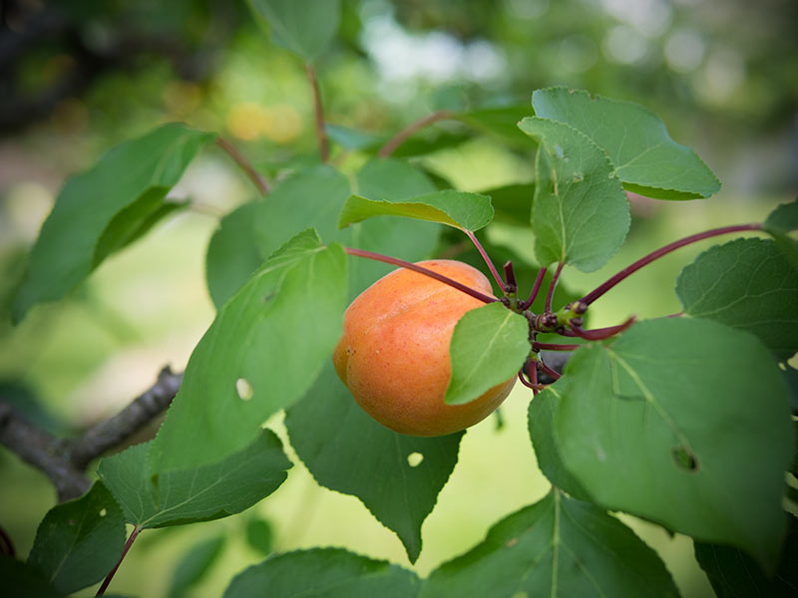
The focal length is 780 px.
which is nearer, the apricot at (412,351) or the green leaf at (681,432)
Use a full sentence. Of the apricot at (412,351) and the green leaf at (681,432), nearest the camera position is the green leaf.
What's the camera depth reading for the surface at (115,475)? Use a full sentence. In this image, the depth of the surface at (115,475) is roughly 226 millimetres.
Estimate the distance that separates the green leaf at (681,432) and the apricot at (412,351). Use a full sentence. The apricot at (412,351) lies at a distance from the green leaf at (681,432) of about 69 millimetres.
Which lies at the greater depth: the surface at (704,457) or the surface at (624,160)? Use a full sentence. Of the surface at (704,457) and the surface at (624,160), the one with the larger depth is the surface at (624,160).
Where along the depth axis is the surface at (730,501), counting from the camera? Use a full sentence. Relative to the camera, the surface at (730,501) sits at a depth of 161 millimetres.
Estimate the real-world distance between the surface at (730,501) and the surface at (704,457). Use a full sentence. A straight line from the surface at (730,501) to the surface at (704,457) would be 10 millimetres long.
